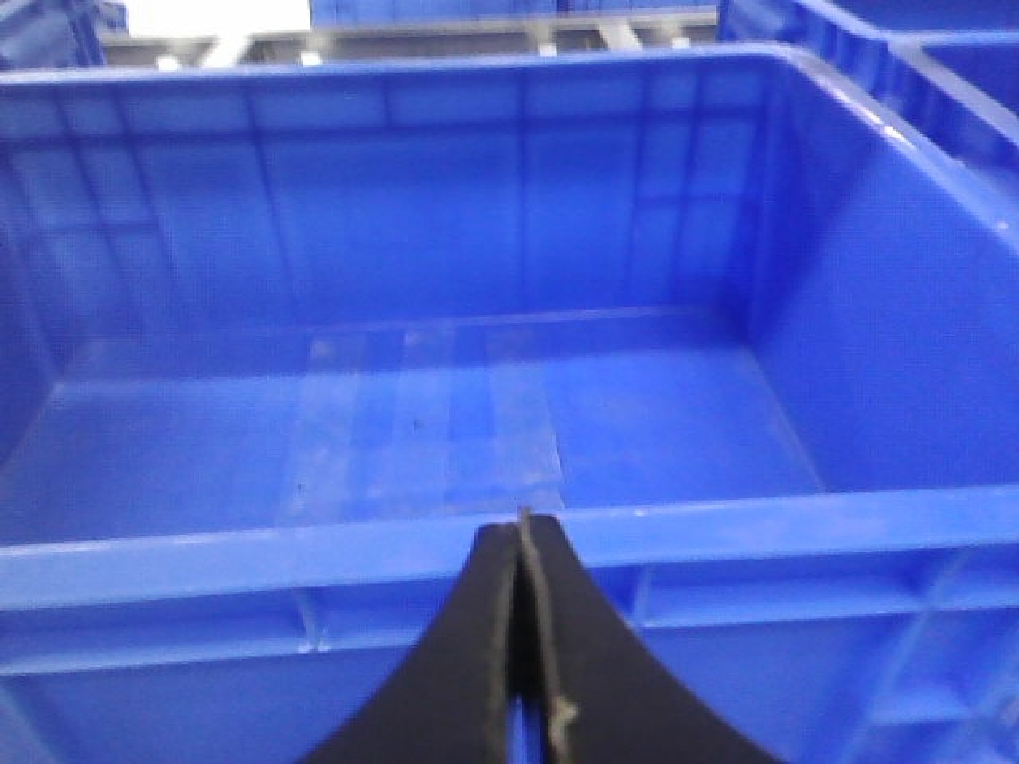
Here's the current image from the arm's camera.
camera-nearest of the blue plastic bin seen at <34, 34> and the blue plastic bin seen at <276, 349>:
The blue plastic bin seen at <276, 349>
